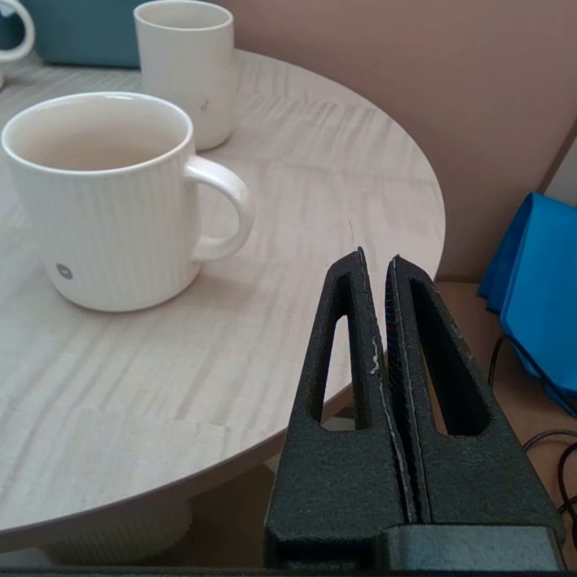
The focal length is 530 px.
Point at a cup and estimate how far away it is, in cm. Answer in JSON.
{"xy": [103, 199], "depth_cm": 24.0}
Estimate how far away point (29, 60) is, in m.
0.535
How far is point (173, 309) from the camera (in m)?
0.309
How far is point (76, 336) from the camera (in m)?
0.286
